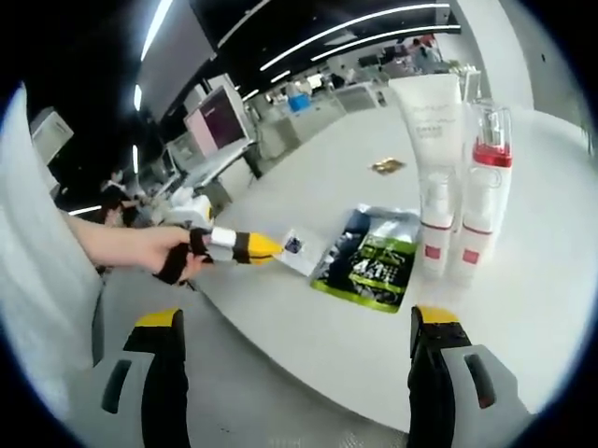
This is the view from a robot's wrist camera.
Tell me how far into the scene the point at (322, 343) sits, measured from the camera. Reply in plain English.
The estimated depth of the point at (322, 343) from the camera is 0.174 meters.
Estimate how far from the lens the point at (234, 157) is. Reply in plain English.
In this image, the depth of the point at (234, 157) is roughly 0.591 meters.
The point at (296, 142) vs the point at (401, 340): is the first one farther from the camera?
Yes
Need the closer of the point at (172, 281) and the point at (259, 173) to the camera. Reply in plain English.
Measured from the camera, the closer of the point at (172, 281) and the point at (259, 173) is the point at (172, 281).
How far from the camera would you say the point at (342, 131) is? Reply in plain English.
The point at (342, 131) sits 0.761 meters from the camera.
